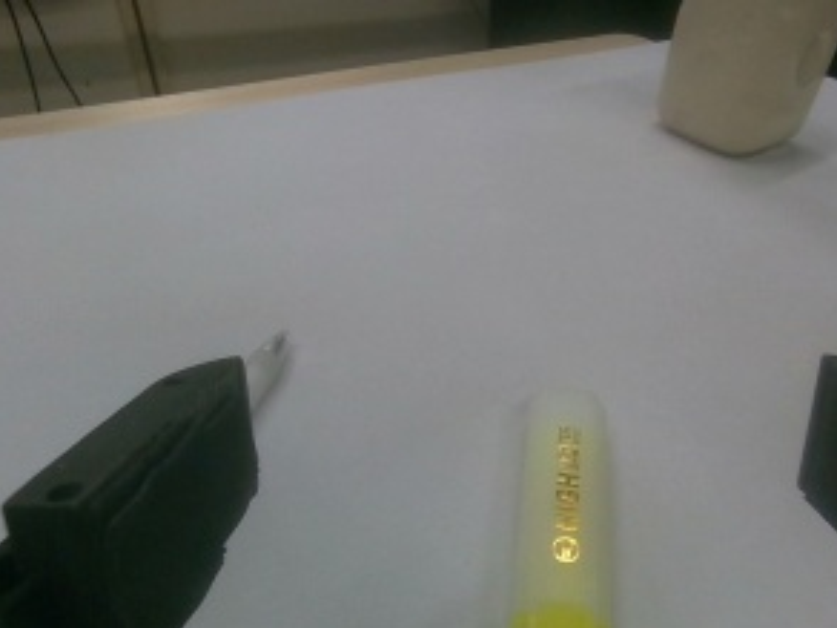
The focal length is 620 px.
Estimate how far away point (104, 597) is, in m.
0.061
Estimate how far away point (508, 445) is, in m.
0.208
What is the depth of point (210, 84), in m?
1.407
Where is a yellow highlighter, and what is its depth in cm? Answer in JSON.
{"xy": [563, 529], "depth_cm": 16.8}
